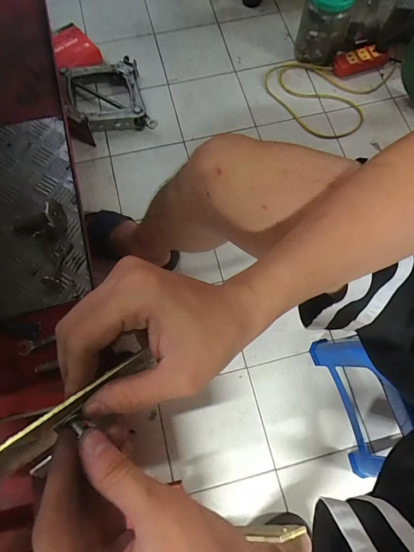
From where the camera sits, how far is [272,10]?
1.008 m

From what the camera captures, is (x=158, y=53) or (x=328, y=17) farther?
(x=158, y=53)

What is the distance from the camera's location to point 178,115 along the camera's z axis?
2.925ft

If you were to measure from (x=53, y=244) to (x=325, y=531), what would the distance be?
570 millimetres

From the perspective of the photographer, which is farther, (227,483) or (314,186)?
(227,483)

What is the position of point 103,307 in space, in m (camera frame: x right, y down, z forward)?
(-0.053, 0.016, 0.174)

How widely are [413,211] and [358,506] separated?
0.304m

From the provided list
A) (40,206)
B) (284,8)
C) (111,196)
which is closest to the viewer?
(40,206)

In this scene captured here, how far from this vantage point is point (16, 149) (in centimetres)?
64.5

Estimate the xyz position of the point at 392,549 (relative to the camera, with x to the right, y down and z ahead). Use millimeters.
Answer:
(171, 253, 312)

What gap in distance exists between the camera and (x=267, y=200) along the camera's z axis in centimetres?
30.1

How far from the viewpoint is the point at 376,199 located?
248mm

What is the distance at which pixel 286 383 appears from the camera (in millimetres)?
715

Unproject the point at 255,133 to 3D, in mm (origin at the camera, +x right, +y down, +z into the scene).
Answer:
(131, -385, 910)

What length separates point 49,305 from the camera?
0.567 meters

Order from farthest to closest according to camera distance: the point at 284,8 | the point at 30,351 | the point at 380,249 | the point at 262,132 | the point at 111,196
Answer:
the point at 284,8 > the point at 262,132 > the point at 111,196 > the point at 30,351 > the point at 380,249

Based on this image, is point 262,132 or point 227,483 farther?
point 262,132

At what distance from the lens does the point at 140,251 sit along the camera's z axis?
67.5 cm

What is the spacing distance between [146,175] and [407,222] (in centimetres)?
70.8

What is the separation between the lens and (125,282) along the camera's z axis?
0.177 m

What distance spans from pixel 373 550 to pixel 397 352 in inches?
8.21

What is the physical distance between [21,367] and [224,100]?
32.12 inches

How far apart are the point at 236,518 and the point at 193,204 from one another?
1.975 feet
